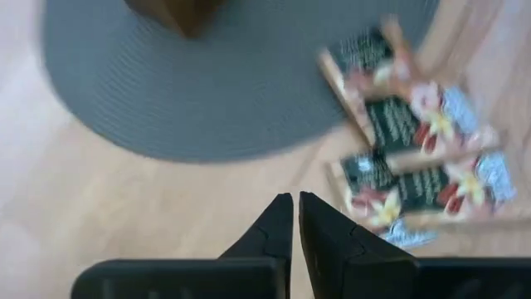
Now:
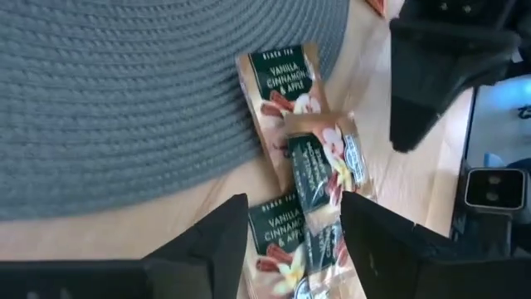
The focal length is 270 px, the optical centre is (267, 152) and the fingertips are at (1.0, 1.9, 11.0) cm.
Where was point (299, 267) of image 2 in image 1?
[393, 207]
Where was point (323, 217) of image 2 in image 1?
[415, 166]
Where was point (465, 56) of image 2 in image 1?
out of view
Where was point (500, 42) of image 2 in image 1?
out of view
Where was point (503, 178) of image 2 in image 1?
out of view
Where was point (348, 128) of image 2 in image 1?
[451, 83]
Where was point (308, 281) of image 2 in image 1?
[403, 221]
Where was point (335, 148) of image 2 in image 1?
[427, 103]
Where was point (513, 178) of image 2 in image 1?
out of view
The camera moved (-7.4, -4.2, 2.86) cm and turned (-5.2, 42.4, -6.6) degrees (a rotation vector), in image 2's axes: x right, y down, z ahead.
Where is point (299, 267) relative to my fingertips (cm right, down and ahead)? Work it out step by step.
Same point in image 1: (393, 207)
Lens distortion: small
Without the rotation = (393, 207) rotated by (5.2, -42.4, 6.6) degrees = (177, 181)
Shift in x = 177 - 299 = -122 px
Pixels from centre = 177 - 267 = -90 px
Depth = (focal length * move right - pixels from centre * move ahead) / shift = (270 * (-7.4) - (-90) * 2.86) / (-122) = (-1998 - (-257.4)) / (-122) = -1740.6 / (-122) = 14.3 cm
Right of the camera = (x - centre x) * depth / focal length = (299 - 267) * 14.3 / 270 = 1.7 cm
Down from the camera = (y - centre y) * depth / focal length = (267 - 152) * 14.3 / 270 = 6.1 cm
From the fingertips = (right, down, depth) - fingertips = (1.7, 6.1, 14.3) - (1.0, 1.9, 11.0) = (0.7, 4.2, 3.3) cm
Between the fingers? no
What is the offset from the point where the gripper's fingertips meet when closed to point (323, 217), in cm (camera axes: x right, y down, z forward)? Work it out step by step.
Same point in image 1: (415, 166)
Lens distortion: small
Without the rotation = (415, 166) rotated by (5.2, -42.4, 6.6) degrees = (201, 144)
Shift in x = 201 - 323 = -122 px
Pixels from centre = 201 - 267 = -66 px
Depth = (focal length * move right - pixels from centre * move ahead) / shift = (270 * (-7.4) - (-66) * 2.86) / (-122) = (-1998 - (-188.76)) / (-122) = -1809.24 / (-122) = 14.8 cm
Right of the camera = (x - centre x) * depth / focal length = (323 - 267) * 14.8 / 270 = 3.1 cm
Down from the camera = (y - centre y) * depth / focal length = (217 - 152) * 14.8 / 270 = 3.6 cm
From the fingertips = (right, down, depth) - fingertips = (3.1, 3.6, 14.8) - (1.0, 1.9, 11.0) = (2.1, 1.7, 3.8) cm
Between the fingers? no
